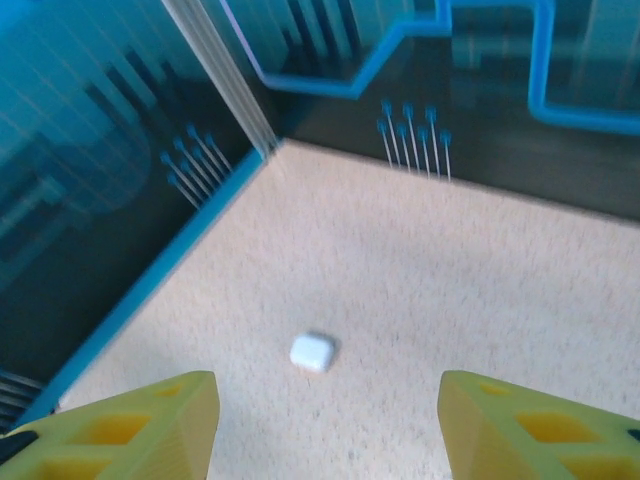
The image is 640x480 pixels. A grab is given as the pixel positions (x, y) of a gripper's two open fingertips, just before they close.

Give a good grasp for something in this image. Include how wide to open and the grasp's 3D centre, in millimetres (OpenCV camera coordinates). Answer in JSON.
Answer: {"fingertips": [[304, 376], [322, 332]], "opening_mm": 65, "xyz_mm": [-11, 151, 539]}

